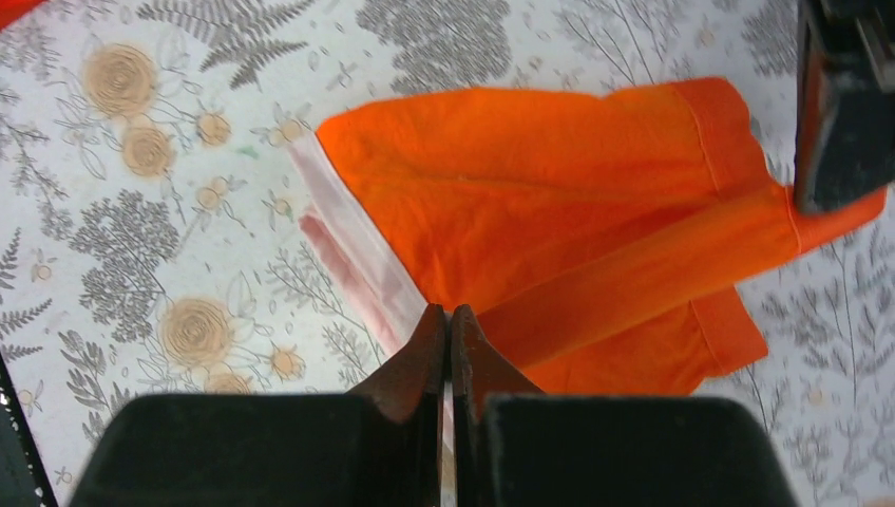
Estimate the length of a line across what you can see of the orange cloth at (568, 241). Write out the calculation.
True size ~ 19.7 cm
Opposite edges: (393, 249), (851, 229)
Size in pixels = sqrt((851 - 393)**2 + (249 - 229)**2) = 458 px
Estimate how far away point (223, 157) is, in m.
0.26
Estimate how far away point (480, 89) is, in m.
0.26
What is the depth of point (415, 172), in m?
0.24
